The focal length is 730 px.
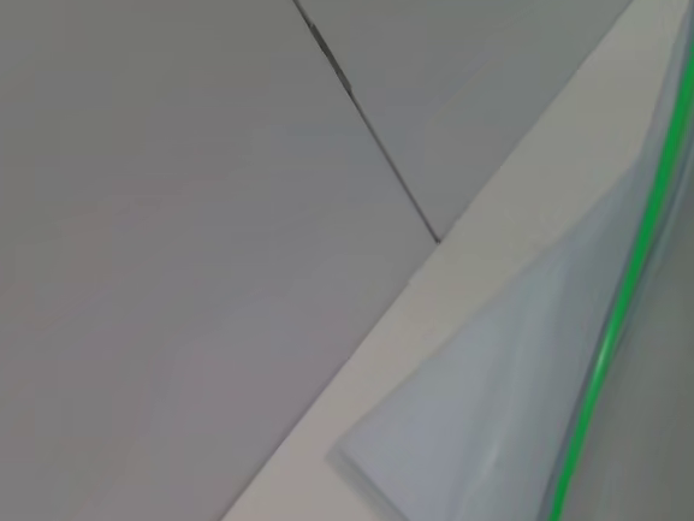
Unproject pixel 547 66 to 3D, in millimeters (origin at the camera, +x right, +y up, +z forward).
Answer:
(149, 144, 553)

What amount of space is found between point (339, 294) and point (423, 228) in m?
0.08

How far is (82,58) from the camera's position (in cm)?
32.1

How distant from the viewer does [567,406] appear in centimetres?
42.4

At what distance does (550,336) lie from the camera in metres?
0.44

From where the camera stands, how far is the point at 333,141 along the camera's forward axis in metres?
0.43

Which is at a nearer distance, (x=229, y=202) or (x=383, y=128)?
(x=229, y=202)

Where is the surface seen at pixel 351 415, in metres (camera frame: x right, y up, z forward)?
(0.003, -0.091, 0.430)

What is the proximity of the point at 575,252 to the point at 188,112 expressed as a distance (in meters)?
0.24

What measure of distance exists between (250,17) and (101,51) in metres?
0.09

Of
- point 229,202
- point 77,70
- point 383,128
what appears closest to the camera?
point 77,70

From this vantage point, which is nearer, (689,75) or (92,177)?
(92,177)

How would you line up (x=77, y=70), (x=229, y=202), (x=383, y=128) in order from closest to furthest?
(x=77, y=70)
(x=229, y=202)
(x=383, y=128)

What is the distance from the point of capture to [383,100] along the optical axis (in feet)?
1.48

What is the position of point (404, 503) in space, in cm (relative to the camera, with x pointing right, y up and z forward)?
(3.2, -13.5, 40.7)

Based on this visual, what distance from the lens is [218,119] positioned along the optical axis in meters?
0.37

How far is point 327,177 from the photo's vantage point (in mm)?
422

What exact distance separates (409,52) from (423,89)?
2.5 centimetres

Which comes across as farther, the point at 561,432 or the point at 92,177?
the point at 561,432

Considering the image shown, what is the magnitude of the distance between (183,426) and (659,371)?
264mm

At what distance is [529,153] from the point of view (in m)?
0.52

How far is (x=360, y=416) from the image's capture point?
42.9cm

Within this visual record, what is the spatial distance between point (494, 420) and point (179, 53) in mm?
264
